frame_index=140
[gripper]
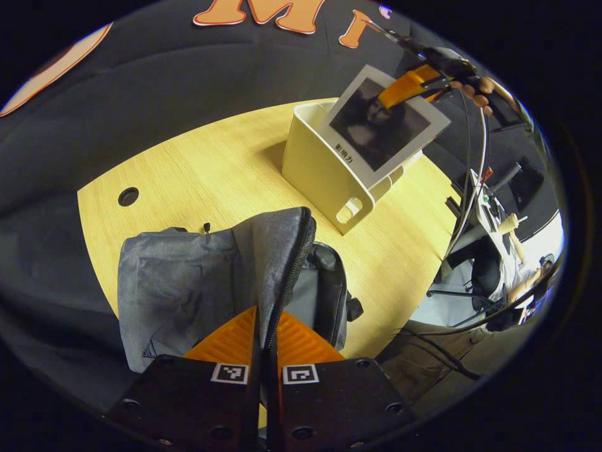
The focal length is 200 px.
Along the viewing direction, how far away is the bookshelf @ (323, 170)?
Approx. 36 centimetres.
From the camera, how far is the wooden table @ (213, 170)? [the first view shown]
Approx. 42 centimetres.
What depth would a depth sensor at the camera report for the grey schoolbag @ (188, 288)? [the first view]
Approx. 27 centimetres.
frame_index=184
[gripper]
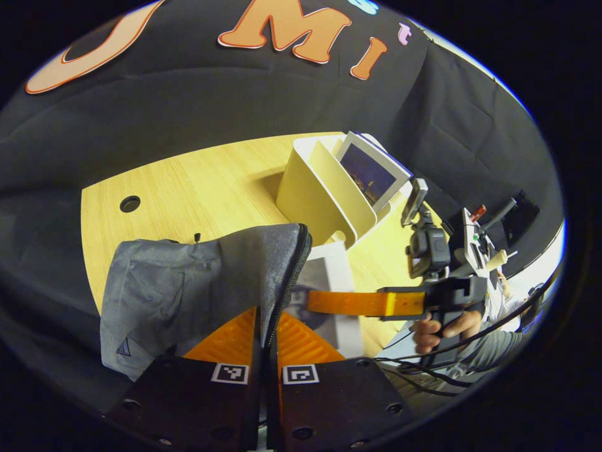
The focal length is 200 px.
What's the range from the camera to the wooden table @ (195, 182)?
Approx. 45 centimetres.
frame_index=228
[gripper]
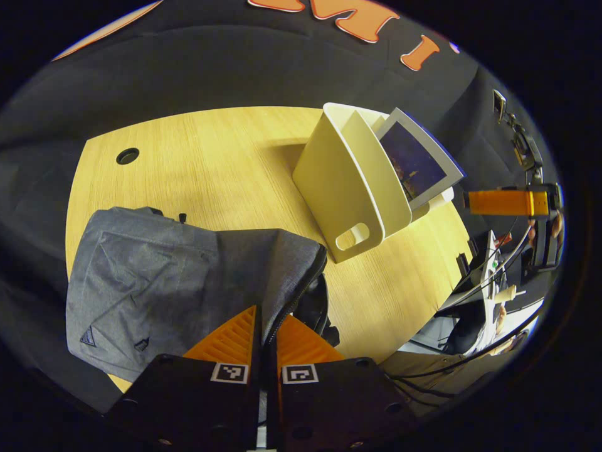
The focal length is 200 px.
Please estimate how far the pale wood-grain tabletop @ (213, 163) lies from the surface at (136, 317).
Approx. 35 centimetres.
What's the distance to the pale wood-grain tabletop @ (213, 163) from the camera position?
Approx. 35 centimetres.
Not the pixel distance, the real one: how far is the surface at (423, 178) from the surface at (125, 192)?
Approx. 54 centimetres.
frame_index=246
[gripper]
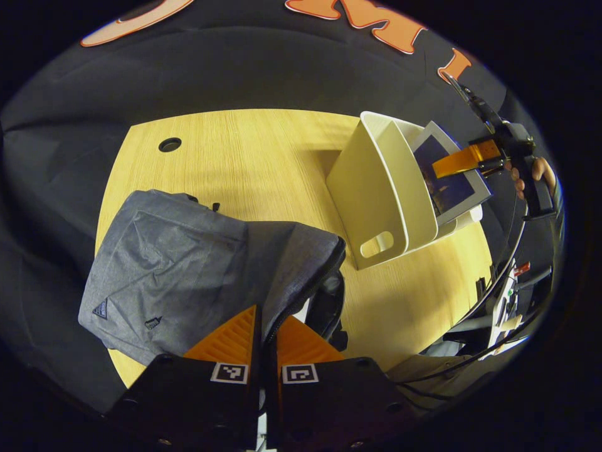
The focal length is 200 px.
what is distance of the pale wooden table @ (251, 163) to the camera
Approx. 39 centimetres.
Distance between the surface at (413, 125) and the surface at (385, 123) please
Approx. 9 centimetres.
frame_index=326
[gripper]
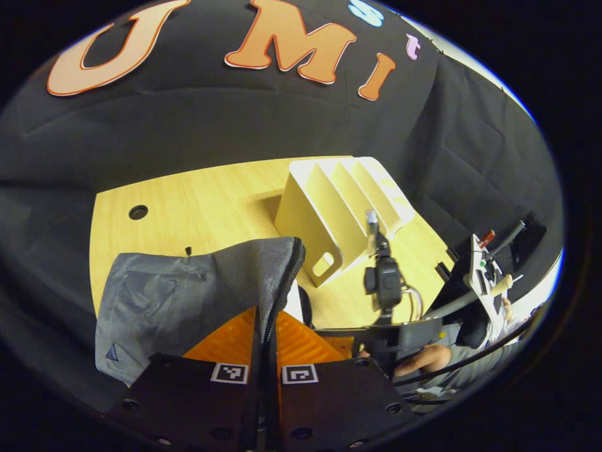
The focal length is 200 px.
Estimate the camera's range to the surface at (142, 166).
Approx. 42 centimetres.
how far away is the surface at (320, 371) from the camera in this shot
Approx. 6 centimetres.
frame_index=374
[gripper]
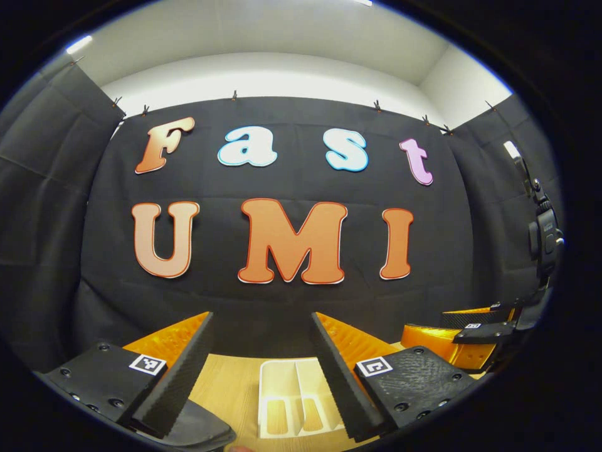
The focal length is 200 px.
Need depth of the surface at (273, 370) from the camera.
Approx. 41 centimetres.
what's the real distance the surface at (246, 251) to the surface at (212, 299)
Approx. 23 centimetres.
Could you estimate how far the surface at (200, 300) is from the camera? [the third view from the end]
Approx. 24 centimetres.
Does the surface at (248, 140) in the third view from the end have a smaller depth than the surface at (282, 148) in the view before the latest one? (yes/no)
Yes.
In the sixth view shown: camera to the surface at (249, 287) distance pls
Approx. 62 centimetres.
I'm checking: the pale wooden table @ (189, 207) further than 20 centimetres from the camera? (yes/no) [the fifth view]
Yes.
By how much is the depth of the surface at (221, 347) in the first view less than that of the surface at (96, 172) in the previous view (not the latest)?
22 centimetres.
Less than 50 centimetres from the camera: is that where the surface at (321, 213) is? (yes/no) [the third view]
Yes.
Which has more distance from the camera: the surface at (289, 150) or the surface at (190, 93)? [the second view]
The surface at (289, 150).
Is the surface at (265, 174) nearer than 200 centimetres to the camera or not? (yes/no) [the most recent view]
Yes.
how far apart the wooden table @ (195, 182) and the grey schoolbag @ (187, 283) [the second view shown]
Approx. 31 centimetres.
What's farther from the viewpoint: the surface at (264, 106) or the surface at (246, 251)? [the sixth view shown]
The surface at (264, 106).
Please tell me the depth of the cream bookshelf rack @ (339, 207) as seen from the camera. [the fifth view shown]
Approx. 45 centimetres.
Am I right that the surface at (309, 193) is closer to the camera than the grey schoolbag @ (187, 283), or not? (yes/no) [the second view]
No.
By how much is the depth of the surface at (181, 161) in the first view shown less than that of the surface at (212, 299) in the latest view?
20 centimetres.
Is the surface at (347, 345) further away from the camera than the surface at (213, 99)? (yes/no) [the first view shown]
No.
